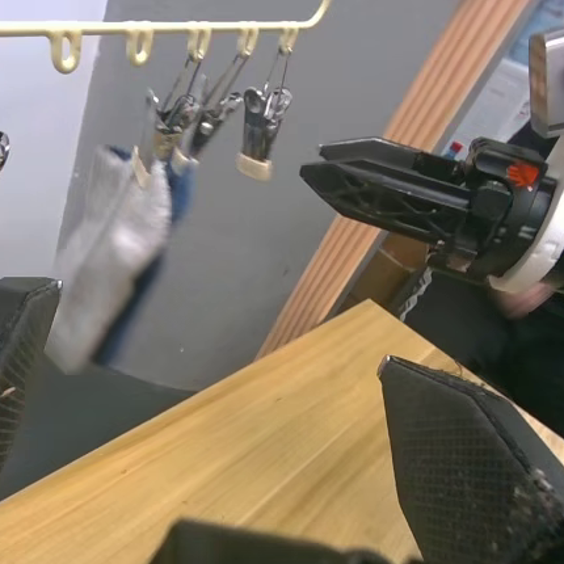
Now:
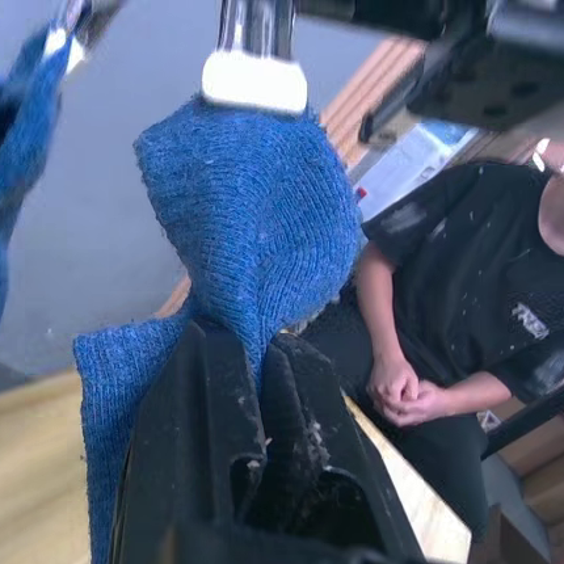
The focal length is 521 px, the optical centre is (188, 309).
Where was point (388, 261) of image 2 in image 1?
hidden
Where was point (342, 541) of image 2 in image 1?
on the gripper
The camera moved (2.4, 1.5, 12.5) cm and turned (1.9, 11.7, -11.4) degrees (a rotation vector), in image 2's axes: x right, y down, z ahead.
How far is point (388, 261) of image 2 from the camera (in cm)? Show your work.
In image 1: hidden, so can't triangulate
Depth ~ 94.3 cm
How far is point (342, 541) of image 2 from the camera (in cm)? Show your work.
In image 1: it moves with the camera, so can't triangulate
Depth ~ 6.1 cm
